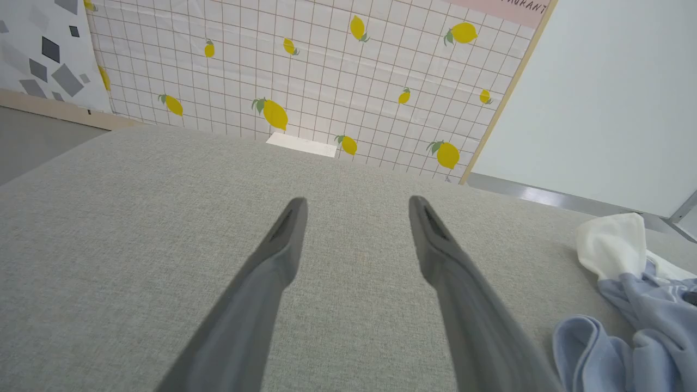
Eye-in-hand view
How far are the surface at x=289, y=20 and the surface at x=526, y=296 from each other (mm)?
805
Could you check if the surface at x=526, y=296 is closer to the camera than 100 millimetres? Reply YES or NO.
NO
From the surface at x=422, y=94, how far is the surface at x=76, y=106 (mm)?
1202
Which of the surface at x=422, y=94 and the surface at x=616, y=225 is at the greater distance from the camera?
surface at x=422, y=94
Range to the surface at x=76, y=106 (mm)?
907
